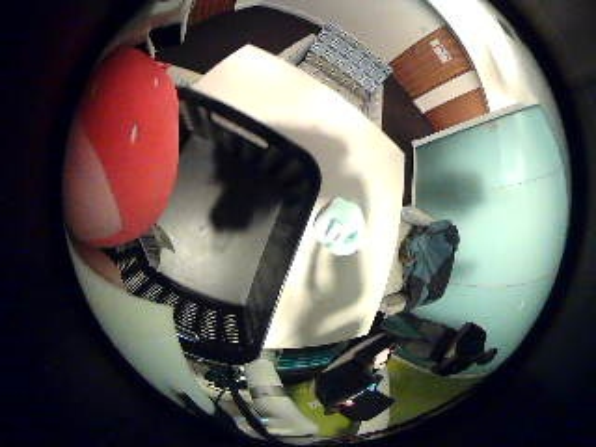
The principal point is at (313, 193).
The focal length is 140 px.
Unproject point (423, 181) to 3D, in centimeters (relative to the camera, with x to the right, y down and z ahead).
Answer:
(182.7, -14.5, 199.2)

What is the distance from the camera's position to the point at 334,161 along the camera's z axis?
1.286ft

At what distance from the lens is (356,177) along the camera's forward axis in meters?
0.423

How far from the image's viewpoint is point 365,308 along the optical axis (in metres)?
0.371

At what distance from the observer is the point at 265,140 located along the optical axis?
0.640ft

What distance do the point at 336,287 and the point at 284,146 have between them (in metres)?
0.375

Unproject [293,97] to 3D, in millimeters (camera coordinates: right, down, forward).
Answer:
(-66, -271, 362)

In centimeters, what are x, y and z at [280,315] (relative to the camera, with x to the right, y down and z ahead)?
(-8.5, 30.1, 25.6)

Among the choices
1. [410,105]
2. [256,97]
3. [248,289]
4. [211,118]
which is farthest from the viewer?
[410,105]

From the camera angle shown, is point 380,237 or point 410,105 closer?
point 380,237

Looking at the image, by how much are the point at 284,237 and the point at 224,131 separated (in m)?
0.203

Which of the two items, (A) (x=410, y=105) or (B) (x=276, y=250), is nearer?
(B) (x=276, y=250)

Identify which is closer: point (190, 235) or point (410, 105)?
point (190, 235)

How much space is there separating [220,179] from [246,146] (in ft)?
0.310

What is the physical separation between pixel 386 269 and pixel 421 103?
4913 millimetres

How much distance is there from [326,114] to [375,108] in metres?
0.775

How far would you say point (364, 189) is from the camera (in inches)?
16.95

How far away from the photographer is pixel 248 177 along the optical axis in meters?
0.276

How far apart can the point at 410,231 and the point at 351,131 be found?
3.772 feet

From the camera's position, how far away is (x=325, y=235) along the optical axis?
0.262 m

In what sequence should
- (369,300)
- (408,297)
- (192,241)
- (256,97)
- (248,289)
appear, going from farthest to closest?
(408,297), (369,300), (256,97), (248,289), (192,241)

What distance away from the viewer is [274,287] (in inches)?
6.30

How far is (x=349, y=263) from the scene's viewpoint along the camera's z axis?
365mm
